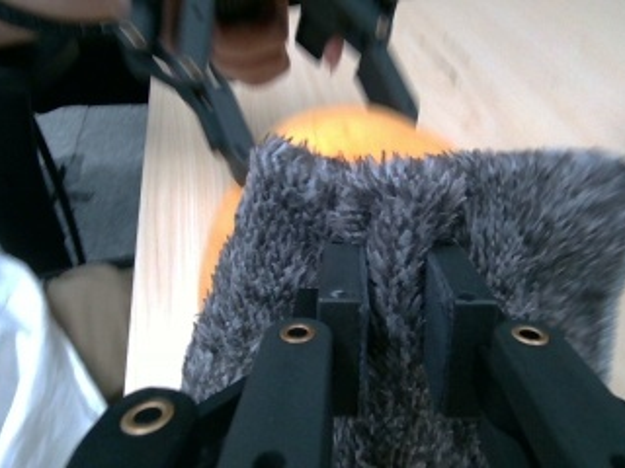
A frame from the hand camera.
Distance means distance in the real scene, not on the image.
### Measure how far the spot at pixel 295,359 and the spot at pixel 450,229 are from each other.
4.6 centimetres

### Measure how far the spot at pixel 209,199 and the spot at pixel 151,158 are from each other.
6.8 centimetres

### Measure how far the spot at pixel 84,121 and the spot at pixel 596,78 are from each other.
163.3 centimetres

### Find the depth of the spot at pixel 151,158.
31.8 centimetres

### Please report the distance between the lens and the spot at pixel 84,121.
156.9 centimetres

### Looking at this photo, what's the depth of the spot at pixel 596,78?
35.1 centimetres

